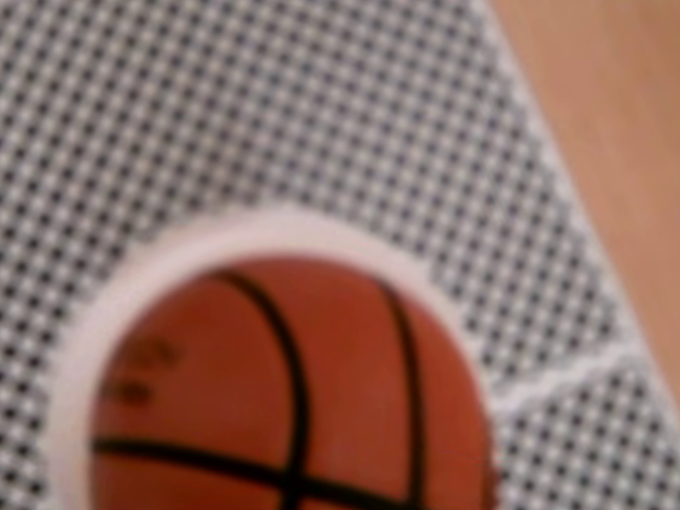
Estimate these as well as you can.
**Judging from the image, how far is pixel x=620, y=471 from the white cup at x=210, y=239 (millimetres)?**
about 195 mm

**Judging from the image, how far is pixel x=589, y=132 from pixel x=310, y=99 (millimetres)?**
about 112 mm

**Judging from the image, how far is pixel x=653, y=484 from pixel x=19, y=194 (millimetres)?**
about 258 mm

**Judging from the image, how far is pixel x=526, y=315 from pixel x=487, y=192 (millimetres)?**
about 49 mm

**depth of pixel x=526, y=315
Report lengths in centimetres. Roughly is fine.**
about 24 cm

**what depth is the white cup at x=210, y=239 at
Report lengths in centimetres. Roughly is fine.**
about 13 cm

